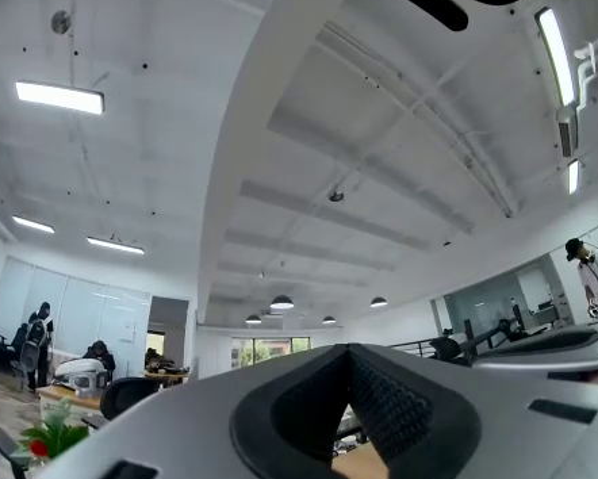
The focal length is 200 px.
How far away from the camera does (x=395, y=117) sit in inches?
88.17

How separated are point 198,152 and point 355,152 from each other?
2.34 metres

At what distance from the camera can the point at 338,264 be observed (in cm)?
624.9

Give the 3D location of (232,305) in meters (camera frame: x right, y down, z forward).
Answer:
(-2.465, 2.325, 7.255)

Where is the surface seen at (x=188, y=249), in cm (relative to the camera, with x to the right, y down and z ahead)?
(-287.4, 24.3, 522.6)

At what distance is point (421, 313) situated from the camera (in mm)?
5326

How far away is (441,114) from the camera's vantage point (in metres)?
1.90

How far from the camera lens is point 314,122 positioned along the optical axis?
2468 mm

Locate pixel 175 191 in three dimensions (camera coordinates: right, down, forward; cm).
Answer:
(-228.9, -87.3, 360.9)

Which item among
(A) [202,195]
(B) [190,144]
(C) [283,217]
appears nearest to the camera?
(B) [190,144]

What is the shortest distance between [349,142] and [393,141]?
63.4 centimetres

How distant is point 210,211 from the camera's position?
158.9 centimetres

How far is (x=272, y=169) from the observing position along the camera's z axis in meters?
3.28

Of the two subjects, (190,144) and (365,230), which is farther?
(365,230)

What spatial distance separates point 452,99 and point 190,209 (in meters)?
4.68

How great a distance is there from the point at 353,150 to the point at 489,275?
476.8 cm

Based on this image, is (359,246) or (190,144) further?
(359,246)

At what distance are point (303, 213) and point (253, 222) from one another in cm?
118.5

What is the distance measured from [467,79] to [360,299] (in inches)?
298.04

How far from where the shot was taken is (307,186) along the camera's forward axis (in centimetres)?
359.7

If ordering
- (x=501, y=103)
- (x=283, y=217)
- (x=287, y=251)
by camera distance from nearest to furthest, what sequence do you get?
(x=501, y=103) → (x=283, y=217) → (x=287, y=251)

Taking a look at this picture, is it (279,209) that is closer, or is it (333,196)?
(333,196)

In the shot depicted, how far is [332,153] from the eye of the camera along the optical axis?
2.72 metres
